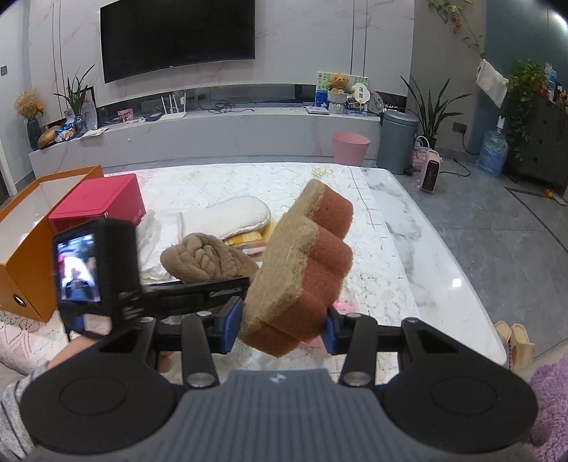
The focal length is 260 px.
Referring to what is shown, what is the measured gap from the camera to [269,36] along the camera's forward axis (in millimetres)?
1429

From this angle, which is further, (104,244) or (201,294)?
(201,294)

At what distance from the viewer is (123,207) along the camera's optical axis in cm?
32.3

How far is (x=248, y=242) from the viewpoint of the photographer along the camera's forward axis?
374mm

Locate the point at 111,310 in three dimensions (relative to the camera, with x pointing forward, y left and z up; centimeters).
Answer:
(12.5, 9.6, -4.0)

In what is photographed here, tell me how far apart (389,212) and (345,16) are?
1727 millimetres

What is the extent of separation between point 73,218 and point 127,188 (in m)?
0.093

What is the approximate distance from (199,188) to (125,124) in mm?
1658

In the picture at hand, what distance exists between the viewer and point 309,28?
1.396 m

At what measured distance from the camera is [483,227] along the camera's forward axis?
3.894ft

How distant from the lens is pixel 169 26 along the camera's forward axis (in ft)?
4.083

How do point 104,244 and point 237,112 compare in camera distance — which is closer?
point 104,244

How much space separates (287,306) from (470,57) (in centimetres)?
253.0

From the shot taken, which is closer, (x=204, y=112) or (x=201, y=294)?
(x=201, y=294)

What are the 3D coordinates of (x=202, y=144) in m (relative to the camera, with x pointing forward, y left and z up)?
(1.697, 0.537, 0.654)

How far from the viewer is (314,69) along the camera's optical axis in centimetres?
159.5

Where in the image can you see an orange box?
[39,227]

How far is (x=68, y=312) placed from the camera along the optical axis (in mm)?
131
